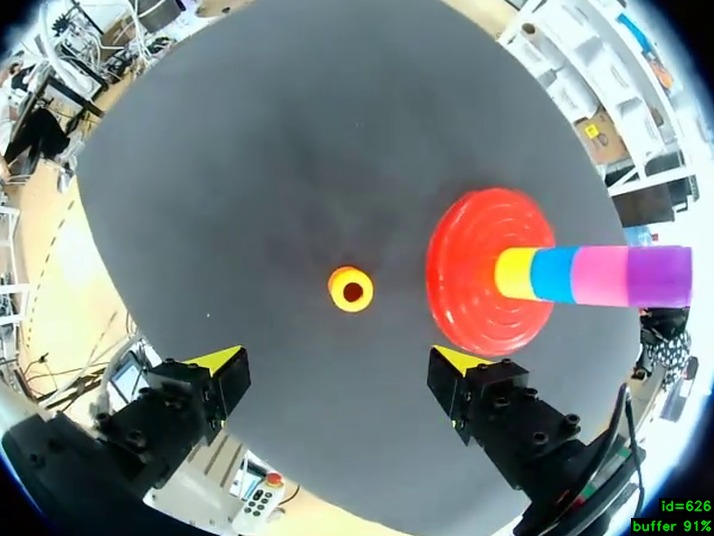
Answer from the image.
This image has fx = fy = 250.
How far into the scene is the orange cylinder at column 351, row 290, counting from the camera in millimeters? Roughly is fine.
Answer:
Estimated at 169 mm.
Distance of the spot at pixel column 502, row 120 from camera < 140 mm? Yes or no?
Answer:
No.
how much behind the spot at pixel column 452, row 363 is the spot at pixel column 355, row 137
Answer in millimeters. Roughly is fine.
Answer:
Roughly 131 mm.
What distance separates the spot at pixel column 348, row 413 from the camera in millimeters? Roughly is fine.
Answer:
Somewhere near 218 mm.
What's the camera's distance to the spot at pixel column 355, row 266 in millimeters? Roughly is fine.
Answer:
Roughly 218 mm from the viewpoint.
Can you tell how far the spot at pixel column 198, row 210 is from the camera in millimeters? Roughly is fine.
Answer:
Approximately 203 mm.
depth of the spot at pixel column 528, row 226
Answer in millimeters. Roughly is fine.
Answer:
The spot at pixel column 528, row 226 sits about 213 mm away.
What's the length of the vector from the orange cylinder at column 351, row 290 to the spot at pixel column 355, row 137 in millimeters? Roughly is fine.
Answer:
Looks like 148 mm.
